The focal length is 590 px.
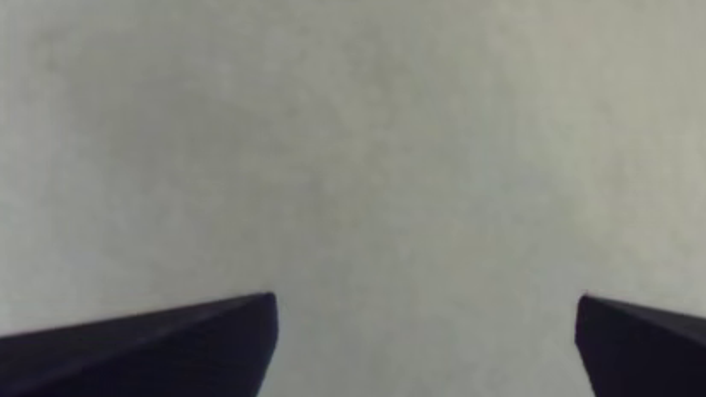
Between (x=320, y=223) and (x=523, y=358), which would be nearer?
(x=320, y=223)

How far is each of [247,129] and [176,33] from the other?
0.132 feet

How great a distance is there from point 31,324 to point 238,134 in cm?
9.5

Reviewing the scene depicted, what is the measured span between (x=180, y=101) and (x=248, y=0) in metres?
0.042

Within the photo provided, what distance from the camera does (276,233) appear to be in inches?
7.78

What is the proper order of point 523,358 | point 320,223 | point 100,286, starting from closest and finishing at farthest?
point 100,286
point 320,223
point 523,358

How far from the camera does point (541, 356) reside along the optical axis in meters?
0.233

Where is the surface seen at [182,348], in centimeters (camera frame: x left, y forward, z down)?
(2.5, 8.0, 2.1)

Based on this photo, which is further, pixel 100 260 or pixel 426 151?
pixel 426 151

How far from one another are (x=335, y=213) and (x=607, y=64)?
14.5 cm

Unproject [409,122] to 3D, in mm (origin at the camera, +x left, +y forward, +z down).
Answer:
(-20, 214, -28)

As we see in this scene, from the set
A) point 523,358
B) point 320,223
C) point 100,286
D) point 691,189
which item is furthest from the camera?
point 691,189

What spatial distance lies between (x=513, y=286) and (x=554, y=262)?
23 mm

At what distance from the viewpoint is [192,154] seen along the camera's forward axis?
0.618 ft

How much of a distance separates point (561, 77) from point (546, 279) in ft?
0.284

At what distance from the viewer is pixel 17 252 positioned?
0.169 meters

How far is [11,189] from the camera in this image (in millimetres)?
168

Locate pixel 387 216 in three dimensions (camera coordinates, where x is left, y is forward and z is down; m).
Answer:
(-0.012, 0.211, 0.006)

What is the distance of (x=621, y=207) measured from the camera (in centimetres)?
24.9

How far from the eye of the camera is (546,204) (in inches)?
9.21

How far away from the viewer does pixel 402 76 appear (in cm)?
21.3

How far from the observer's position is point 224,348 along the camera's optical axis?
0.092 meters

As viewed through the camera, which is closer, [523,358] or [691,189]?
[523,358]
